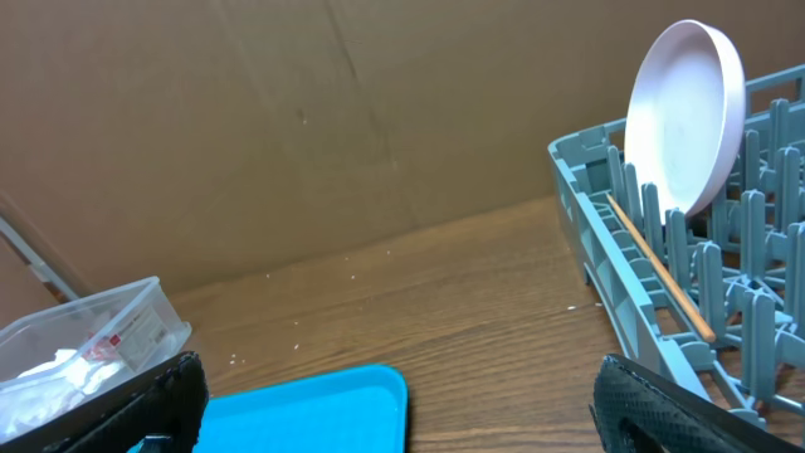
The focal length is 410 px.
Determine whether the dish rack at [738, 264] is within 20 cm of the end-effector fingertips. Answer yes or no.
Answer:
No.
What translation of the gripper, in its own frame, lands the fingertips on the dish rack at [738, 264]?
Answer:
30.0 cm right, 11.0 cm down and 24.2 cm forward.
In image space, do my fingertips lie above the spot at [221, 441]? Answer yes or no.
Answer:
Yes.
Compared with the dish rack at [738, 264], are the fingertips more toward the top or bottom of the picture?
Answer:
Bottom.
